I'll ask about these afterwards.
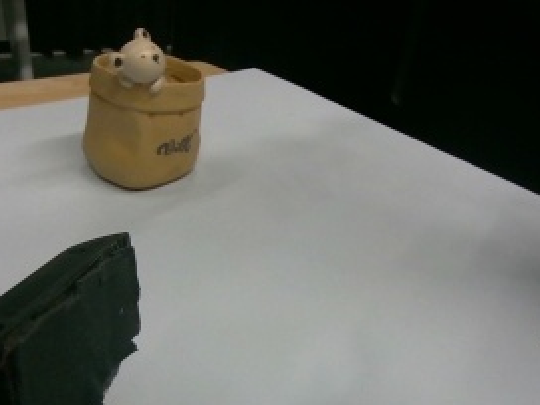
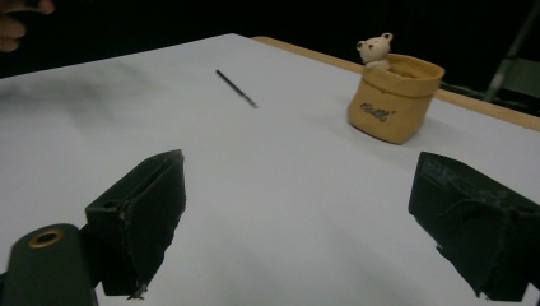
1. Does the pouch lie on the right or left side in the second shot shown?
right
